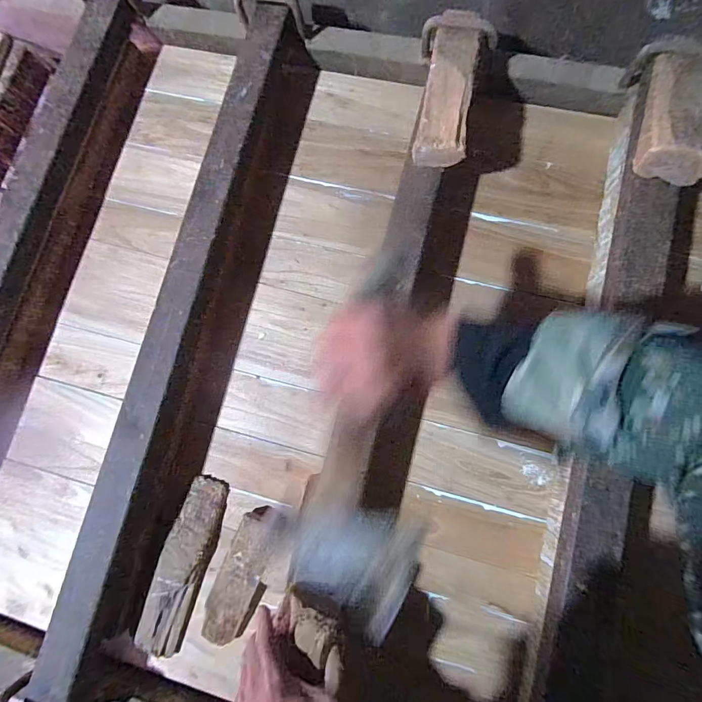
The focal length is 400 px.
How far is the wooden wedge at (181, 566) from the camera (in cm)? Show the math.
Opposite edges: (215, 477), (151, 656)
True size ≈ 27.5 cm
Size in the image = √((215 − 151)² + (656 − 477)²) = 190 px
Distance from the camera = focal length × true size ÷ size in the image = 400 × 27.5 ÷ 190 = 57.9 cm
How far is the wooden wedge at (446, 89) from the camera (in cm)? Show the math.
Opposite edges: (458, 11), (435, 168)
True size ≈ 22.0 cm
Size in the image = √((458 − 435)² + (168 − 11)²) = 159 px
Distance from the camera = focal length × true size ÷ size in the image = 400 × 22.0 ÷ 159 = 55.3 cm
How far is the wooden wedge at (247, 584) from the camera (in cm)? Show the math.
Opposite edges: (278, 507), (213, 644)
True size ≈ 21.8 cm
Size in the image = √((278 − 213)² + (644 − 507)²) = 152 px
Distance from the camera = focal length × true size ÷ size in the image = 400 × 21.8 ÷ 152 = 57.4 cm
